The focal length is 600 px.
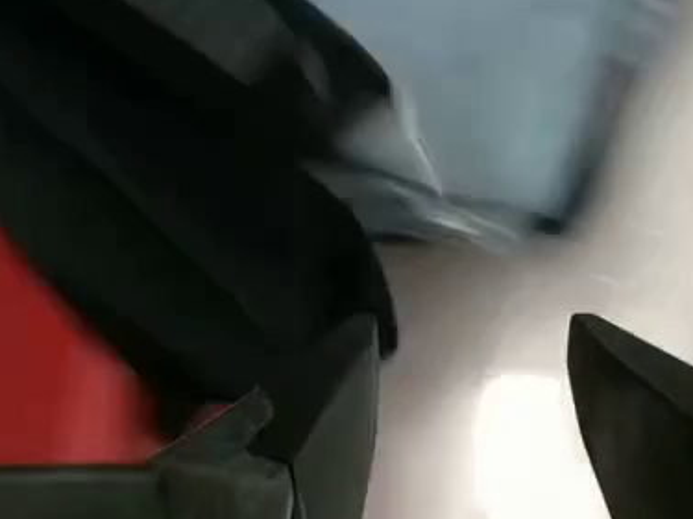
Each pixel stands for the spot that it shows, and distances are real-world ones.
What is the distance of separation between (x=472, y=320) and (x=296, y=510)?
39.7cm

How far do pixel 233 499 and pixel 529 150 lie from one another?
336mm

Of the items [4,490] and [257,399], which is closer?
[4,490]

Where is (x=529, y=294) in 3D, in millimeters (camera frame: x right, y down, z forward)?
(136, 26, 433)

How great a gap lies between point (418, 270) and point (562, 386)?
0.14 m

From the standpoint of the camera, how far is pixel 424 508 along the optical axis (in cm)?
42.2

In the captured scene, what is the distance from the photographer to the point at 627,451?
0.08 m

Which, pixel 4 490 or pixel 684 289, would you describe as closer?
pixel 4 490

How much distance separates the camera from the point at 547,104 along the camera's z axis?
1.136ft

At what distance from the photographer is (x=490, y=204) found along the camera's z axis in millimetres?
369

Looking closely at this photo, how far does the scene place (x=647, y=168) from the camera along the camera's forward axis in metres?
0.41

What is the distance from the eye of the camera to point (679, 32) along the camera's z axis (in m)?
0.42

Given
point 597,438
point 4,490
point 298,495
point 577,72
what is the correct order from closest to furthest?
point 4,490
point 298,495
point 597,438
point 577,72

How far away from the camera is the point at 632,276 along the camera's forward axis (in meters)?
0.40

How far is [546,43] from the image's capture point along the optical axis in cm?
35.1

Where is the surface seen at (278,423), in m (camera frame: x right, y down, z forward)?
(-0.007, 0.018, 0.069)

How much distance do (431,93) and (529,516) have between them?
28.6 cm

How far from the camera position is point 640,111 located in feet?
1.38

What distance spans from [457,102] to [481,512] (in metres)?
0.28

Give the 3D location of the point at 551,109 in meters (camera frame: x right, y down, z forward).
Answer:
(0.124, -0.090, 0.346)

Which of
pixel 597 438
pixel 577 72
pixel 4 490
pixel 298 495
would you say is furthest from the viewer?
pixel 577 72

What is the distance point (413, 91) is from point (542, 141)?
90 mm

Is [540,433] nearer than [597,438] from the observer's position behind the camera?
No
